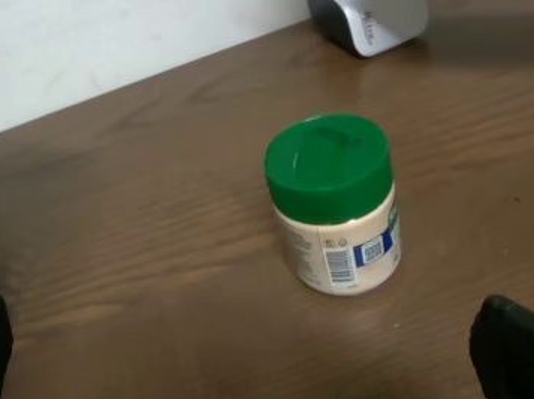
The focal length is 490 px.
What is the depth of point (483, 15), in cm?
50.6
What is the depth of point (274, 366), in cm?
25.6
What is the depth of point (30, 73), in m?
0.571
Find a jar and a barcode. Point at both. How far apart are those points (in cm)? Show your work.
Jar: pixel (328, 165), depth: about 24.7 cm
Barcode: pixel (338, 256), depth: about 25.6 cm
Difference in the image plane: about 4.9 cm
Depth difference = 25.6 - 24.7 = 0.9 cm
Total distance = sqrt(difference in the image plane^2 + depth difference^2) = sqrt(4.9^2 + 0.9^2) = 5.0 cm
